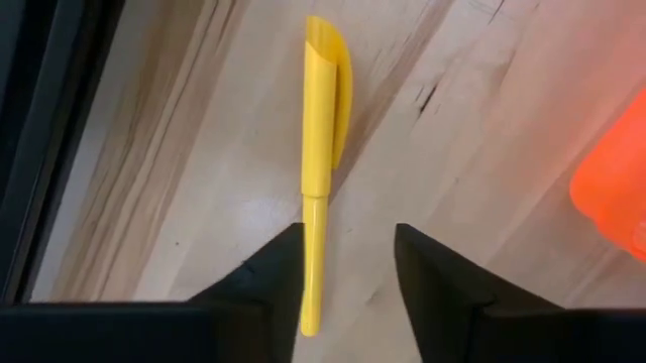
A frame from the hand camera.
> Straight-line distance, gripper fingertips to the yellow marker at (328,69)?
around 0.060 m
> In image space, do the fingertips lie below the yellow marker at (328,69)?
yes
